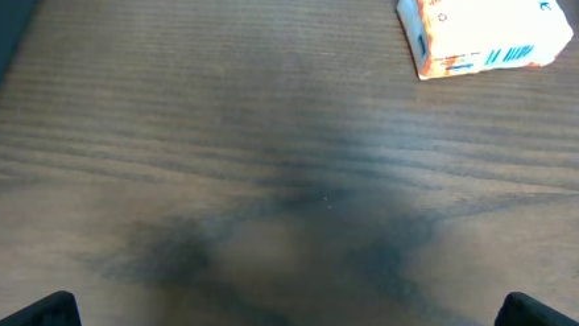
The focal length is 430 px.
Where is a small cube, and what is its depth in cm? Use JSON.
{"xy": [484, 20], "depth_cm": 20.8}
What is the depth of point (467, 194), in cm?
20.1
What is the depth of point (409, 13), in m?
0.23
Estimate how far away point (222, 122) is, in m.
0.22
